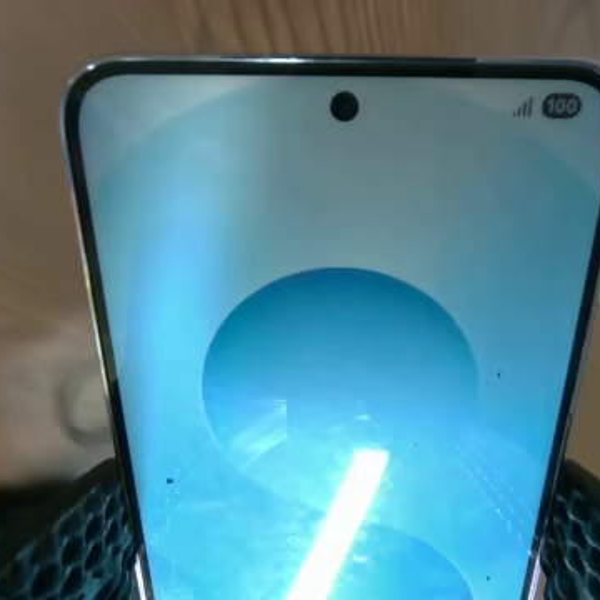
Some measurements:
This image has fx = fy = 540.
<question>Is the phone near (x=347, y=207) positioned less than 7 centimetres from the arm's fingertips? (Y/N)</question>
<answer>Y.</answer>
